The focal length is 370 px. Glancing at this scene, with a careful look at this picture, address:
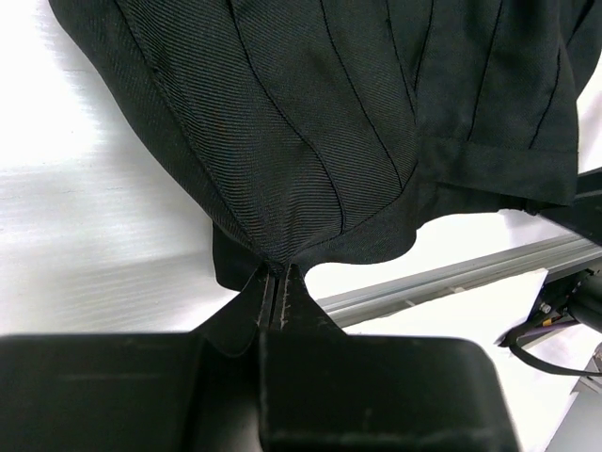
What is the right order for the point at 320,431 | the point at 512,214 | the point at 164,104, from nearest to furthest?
1. the point at 320,431
2. the point at 164,104
3. the point at 512,214

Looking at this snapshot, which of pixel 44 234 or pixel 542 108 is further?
pixel 542 108

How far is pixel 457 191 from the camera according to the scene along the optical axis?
10.22 inches

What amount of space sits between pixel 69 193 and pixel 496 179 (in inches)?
9.98

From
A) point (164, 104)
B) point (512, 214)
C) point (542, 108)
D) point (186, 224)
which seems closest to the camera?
point (164, 104)

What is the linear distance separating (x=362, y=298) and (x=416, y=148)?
0.12 m

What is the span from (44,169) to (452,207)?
0.808 ft

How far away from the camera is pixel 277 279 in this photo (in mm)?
122

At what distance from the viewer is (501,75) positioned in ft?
0.75

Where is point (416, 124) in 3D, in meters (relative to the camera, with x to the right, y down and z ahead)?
(0.069, -0.059, 0.207)

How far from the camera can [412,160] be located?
0.21 metres

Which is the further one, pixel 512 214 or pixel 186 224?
pixel 512 214

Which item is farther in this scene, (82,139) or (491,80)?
(491,80)

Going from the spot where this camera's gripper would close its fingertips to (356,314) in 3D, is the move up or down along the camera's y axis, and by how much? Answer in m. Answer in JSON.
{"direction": "down", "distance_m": 0.048}

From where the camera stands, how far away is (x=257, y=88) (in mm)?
145

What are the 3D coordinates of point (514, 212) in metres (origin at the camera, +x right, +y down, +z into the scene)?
(0.205, -0.016, 0.339)

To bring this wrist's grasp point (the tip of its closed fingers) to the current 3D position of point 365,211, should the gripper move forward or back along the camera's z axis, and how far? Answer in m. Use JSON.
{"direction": "forward", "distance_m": 0.043}

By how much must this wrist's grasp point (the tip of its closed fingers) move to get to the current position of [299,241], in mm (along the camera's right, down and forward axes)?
(8, -12, 10)

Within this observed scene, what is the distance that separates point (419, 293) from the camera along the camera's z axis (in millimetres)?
319

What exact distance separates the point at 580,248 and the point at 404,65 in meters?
0.42

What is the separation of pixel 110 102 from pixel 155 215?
0.05 metres

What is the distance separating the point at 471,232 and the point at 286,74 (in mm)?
238

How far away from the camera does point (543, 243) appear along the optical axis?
1.344 ft

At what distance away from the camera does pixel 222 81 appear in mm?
134

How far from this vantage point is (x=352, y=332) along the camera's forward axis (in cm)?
28.2

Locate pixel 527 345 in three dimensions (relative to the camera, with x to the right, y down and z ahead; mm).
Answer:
(304, 150, 476)

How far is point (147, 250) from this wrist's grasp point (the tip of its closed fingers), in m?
0.07
